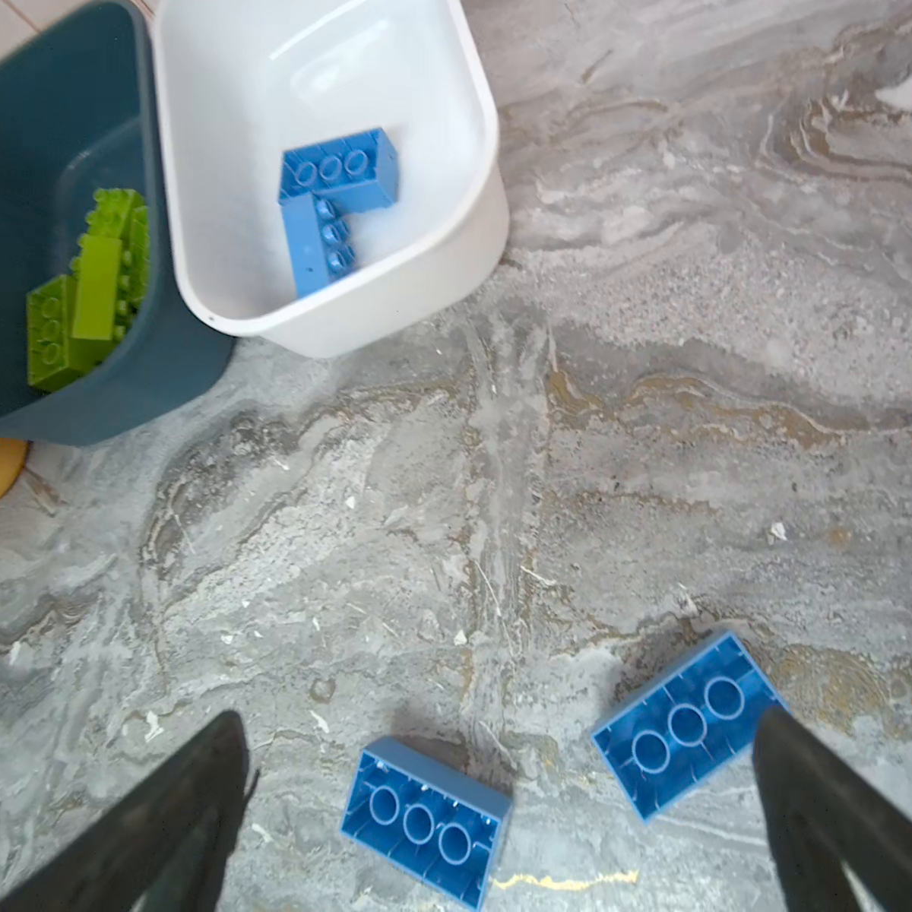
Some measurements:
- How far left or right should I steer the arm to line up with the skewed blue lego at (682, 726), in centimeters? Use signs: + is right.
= +6.5
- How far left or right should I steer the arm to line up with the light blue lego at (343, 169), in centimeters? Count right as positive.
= -9.1
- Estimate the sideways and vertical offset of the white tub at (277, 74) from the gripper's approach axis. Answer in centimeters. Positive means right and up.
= -15.3, +14.5
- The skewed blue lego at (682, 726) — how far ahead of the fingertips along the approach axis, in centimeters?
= 6.4
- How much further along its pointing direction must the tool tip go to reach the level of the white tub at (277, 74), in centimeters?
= 34.3
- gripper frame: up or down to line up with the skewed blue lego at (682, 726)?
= down
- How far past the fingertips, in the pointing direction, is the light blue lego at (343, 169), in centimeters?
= 25.3
